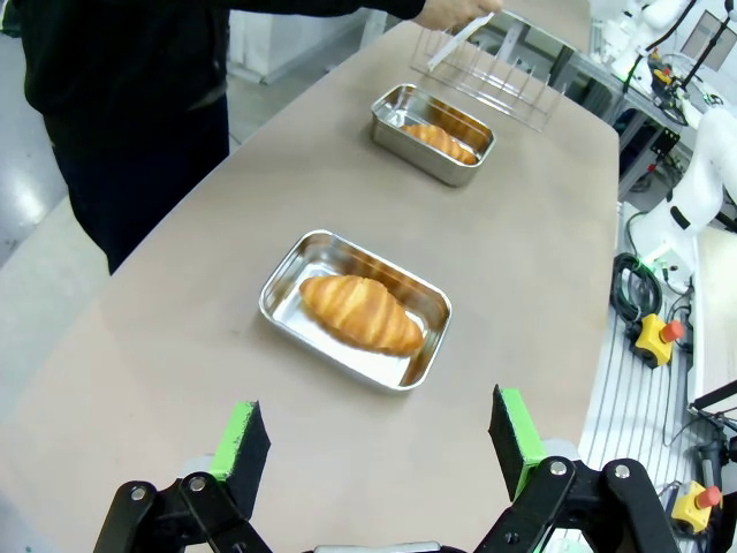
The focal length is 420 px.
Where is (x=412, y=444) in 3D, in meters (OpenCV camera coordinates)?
(0.047, 0.170, 0.420)

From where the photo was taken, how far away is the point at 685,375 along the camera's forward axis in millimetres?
710

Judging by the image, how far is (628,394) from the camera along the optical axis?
2.169 ft

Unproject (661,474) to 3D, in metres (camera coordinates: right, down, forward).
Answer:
(0.550, 0.359, 0.592)

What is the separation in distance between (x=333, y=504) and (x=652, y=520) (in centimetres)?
36.0

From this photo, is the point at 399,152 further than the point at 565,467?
Yes

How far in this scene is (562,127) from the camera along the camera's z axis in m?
0.80

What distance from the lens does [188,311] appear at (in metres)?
0.44

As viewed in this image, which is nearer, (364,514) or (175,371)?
(364,514)

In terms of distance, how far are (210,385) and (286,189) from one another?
0.28 metres

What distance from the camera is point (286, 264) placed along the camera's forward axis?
1.470 feet

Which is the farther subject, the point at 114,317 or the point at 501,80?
the point at 501,80

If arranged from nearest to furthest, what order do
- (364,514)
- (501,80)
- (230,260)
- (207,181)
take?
(364,514), (230,260), (207,181), (501,80)

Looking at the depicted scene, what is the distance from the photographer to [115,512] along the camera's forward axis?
78 mm

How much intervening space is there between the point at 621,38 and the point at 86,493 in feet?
7.51

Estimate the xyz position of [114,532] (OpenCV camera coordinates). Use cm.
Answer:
(-5.9, 5.8, 7.2)

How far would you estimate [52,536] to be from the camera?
280 millimetres

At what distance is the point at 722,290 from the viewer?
2.636 feet

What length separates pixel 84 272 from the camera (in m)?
1.29

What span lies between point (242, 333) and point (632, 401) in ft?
2.26

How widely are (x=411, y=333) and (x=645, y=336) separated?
1.778 feet

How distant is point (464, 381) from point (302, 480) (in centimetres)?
21.4

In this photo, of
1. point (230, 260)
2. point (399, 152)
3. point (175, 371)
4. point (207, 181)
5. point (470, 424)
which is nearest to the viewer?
point (175, 371)
